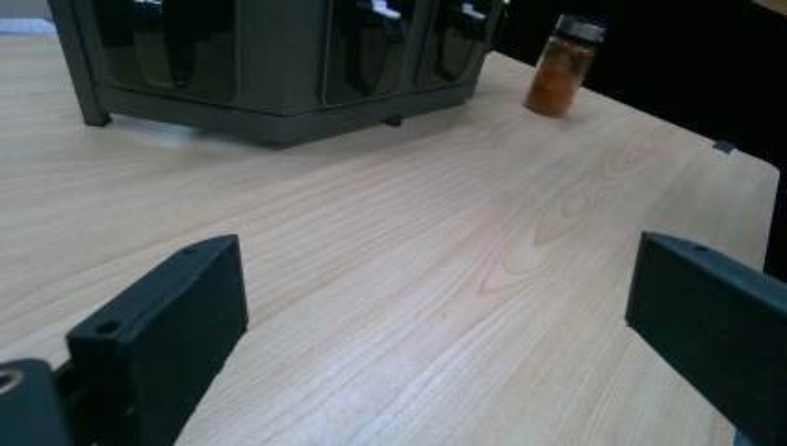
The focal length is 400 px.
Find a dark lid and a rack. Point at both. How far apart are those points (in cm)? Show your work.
Dark lid: pixel (581, 28), depth ≈ 44.7 cm
Rack: pixel (268, 64), depth ≈ 27.2 cm
Difference across the image ≈ 31.5 cm
Depth difference = 44.7 - 27.2 = 17.5 cm
Total distance = √(difference across the image² + depth difference²) = √(31.5² + 17.5²) = 36.0 cm
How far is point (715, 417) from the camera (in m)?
0.20
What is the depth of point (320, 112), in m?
0.32
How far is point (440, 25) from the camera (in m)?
0.36
